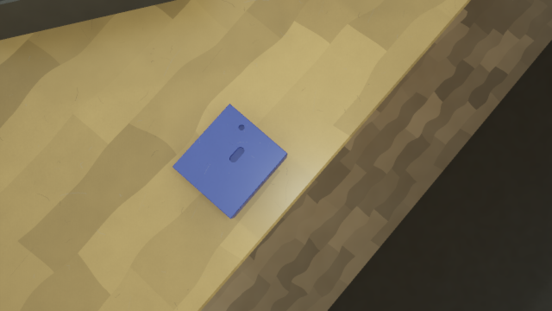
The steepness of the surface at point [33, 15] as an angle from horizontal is 90°.
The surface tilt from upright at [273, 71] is 90°.
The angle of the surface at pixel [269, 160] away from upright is 90°.
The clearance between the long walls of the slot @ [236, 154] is 0.6 cm.
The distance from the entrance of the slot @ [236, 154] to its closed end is 0.4 cm.
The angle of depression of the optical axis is 83°.
